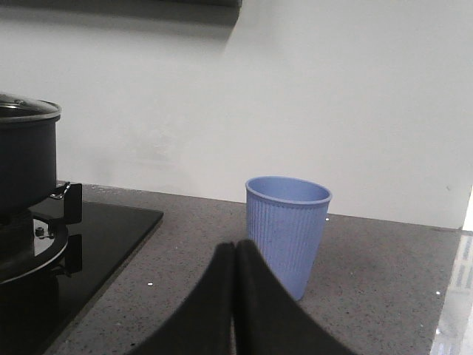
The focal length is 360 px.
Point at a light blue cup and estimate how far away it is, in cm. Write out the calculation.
Pixel: (286, 207)
Opposite edges: (247, 226), (318, 244)
Size in pixels = √((318 − 247)² + (244 − 226)²) = 73 px
Physical size ≈ 6.6 cm
Distance = focal length × physical size / size in pixels = 360 × 6.6 / 73 = 32.5 cm
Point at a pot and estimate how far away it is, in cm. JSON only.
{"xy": [28, 120], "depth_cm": 32.3}
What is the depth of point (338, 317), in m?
0.330
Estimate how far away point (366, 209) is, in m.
0.595
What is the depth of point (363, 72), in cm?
55.1
